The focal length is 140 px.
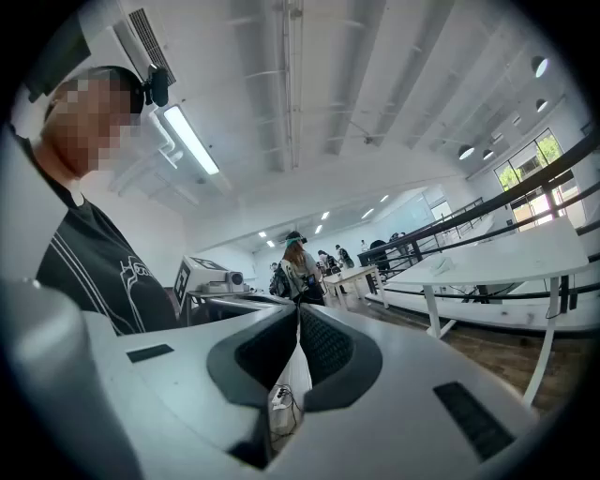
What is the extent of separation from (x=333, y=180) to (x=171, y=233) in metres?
3.844

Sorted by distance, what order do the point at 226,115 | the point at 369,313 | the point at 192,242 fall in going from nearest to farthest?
the point at 226,115
the point at 369,313
the point at 192,242

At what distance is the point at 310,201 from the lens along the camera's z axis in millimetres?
3047

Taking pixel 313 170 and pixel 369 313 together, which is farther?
pixel 313 170

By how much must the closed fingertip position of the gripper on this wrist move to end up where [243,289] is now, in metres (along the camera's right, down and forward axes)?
(-0.078, 0.022, 0.088)

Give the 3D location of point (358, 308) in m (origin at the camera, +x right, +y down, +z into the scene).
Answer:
(1.121, 1.363, 2.473)

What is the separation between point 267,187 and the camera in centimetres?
307.6

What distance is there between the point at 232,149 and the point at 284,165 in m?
1.140

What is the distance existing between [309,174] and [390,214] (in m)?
4.314

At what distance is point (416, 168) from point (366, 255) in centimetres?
350.3

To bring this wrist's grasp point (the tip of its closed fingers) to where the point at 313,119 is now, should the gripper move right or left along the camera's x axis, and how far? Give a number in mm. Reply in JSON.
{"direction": "right", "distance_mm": 250}

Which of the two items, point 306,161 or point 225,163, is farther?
point 306,161

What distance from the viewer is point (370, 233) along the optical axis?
18.305ft

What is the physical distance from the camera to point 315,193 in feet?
10.121

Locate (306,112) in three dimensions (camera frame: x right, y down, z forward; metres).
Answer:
(0.095, -2.229, 2.005)

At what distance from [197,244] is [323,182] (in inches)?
127.27

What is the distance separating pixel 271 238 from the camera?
17.875ft

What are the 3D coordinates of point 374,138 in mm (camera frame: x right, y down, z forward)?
(2058, -2801, 3208)

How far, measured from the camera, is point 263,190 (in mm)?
3061

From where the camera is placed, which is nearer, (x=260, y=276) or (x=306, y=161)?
(x=306, y=161)

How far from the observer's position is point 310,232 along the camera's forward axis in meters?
5.571

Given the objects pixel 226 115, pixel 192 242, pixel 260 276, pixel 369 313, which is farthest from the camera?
pixel 260 276

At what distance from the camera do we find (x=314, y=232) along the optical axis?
556.4 centimetres

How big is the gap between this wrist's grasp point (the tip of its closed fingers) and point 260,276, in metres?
5.595

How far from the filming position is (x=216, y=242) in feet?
9.220

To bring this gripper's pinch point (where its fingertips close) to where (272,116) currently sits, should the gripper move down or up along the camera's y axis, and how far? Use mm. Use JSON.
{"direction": "up", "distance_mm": 2062}

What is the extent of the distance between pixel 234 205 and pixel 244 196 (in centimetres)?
30.0
